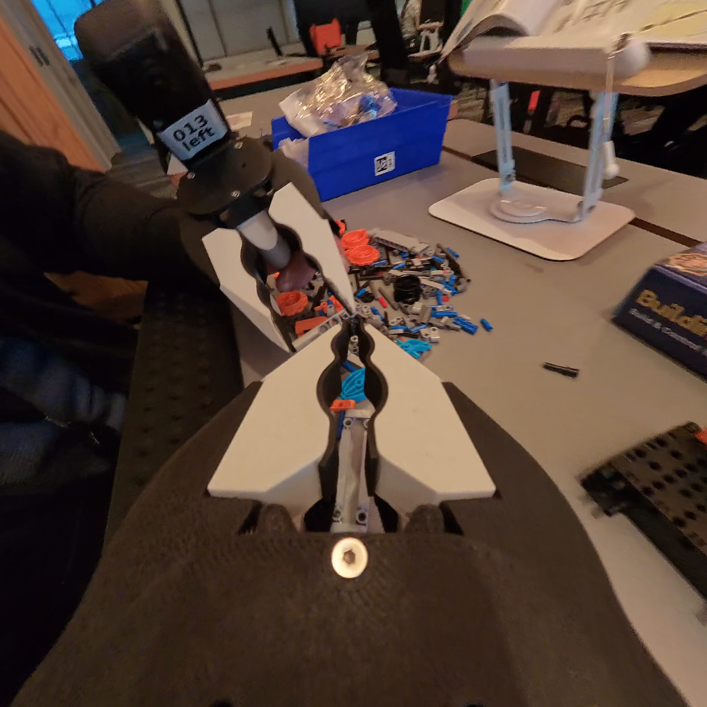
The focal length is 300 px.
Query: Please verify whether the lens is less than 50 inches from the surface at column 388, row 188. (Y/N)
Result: Y.
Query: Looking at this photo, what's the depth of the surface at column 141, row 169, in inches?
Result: 148.7
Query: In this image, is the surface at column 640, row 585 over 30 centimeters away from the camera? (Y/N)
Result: N.
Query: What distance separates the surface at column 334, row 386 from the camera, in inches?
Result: 4.1
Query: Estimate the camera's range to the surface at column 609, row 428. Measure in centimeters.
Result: 21.1
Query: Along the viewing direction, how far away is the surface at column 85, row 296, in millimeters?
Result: 568
